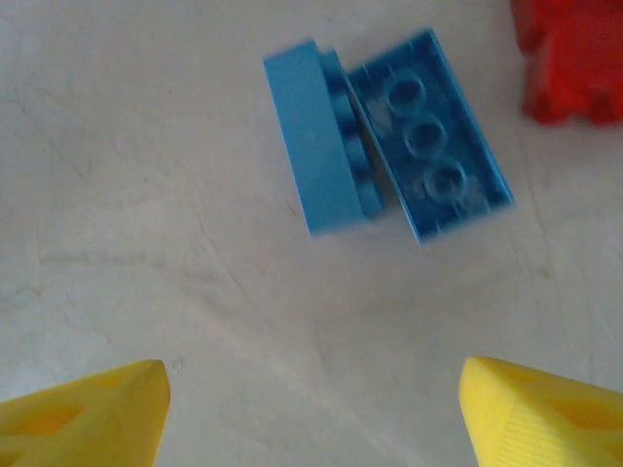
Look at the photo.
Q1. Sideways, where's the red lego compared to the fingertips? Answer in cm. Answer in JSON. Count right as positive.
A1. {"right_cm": 7.1}

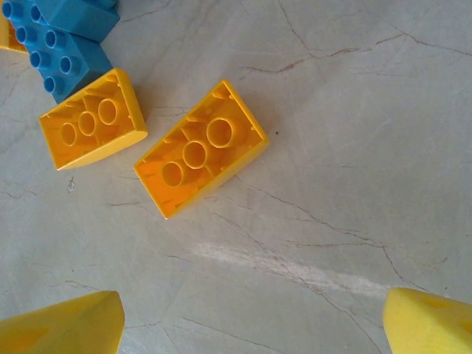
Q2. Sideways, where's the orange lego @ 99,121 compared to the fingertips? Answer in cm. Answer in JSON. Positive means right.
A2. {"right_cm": -7.8}

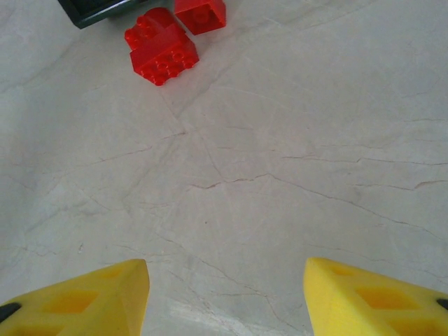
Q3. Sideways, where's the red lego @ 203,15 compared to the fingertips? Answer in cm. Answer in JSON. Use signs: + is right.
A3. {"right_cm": -1.7}

